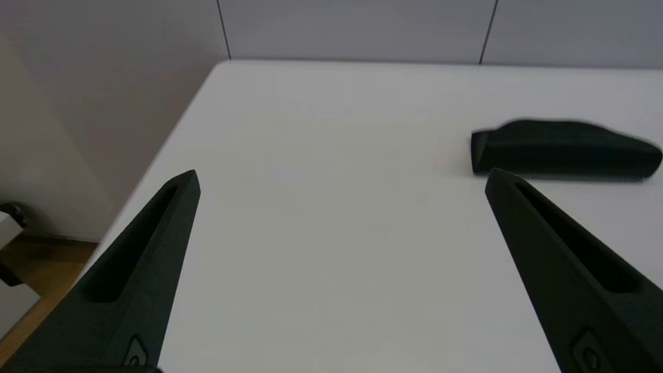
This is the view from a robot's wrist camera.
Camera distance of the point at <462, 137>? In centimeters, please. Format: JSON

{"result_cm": 47.7}

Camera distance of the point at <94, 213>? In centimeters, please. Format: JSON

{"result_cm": 99.8}

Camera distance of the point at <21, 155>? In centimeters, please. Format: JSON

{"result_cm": 85.5}

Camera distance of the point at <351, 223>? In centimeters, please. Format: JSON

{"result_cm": 38.5}

